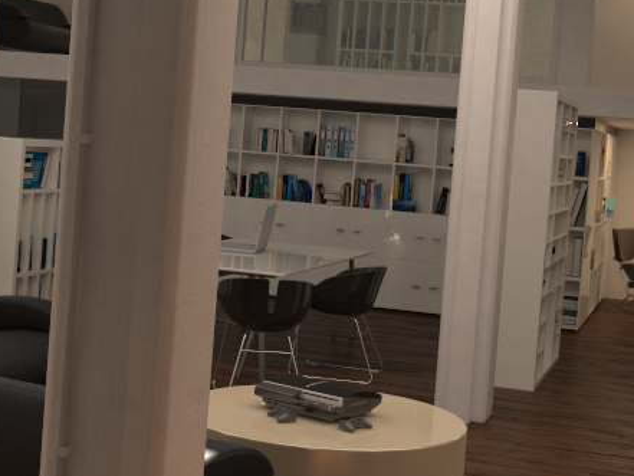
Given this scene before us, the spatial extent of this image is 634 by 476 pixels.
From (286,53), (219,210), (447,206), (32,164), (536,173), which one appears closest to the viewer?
(219,210)

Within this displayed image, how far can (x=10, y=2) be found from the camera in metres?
20.2

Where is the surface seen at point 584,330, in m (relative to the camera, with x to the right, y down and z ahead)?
(3.33, 1.14, 15.90)

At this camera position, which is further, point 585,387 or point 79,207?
point 585,387

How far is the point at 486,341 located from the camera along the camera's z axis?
32.7ft

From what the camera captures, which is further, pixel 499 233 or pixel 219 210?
pixel 499 233

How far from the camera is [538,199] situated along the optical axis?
11431 millimetres

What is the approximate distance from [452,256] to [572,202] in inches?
233

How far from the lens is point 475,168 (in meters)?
9.85

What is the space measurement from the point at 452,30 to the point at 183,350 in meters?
13.1

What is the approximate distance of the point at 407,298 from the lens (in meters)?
16.2

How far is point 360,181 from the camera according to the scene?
53.4ft

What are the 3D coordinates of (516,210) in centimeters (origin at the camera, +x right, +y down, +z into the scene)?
(181, -25, 1150)

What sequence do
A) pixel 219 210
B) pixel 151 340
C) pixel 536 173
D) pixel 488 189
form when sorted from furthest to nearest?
pixel 536 173
pixel 488 189
pixel 219 210
pixel 151 340

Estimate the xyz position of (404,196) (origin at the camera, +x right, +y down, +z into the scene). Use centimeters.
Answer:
(111, -53, 1616)

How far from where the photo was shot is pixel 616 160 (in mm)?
19628

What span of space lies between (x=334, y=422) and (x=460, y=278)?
3.11 meters

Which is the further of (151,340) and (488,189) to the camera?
(488,189)

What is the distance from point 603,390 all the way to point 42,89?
13.6 metres

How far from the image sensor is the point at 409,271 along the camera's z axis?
53.0ft

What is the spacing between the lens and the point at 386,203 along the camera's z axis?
16.5m

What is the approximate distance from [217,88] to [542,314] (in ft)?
28.1

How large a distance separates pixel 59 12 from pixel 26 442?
18.1 meters
